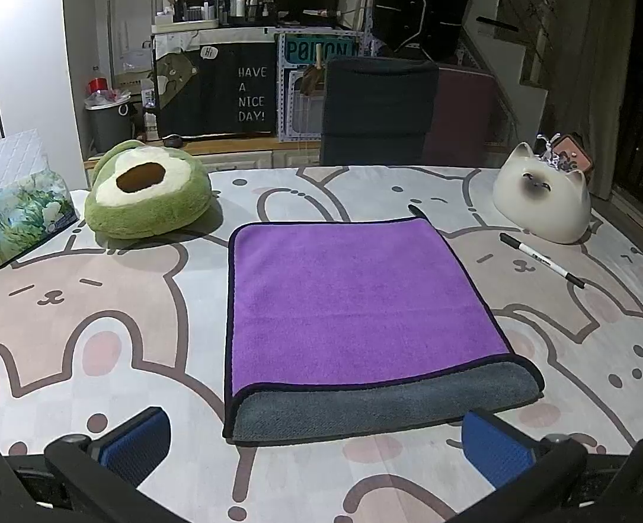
| depth of the towel seen at (x=353, y=306) | 477 millimetres |
| depth of the point at (x=218, y=59) | 1984 millimetres |
| depth of the point at (x=249, y=488) | 302 millimetres |
| depth of the point at (x=132, y=242) | 560 millimetres |
| depth of the point at (x=365, y=140) | 1405 millimetres |
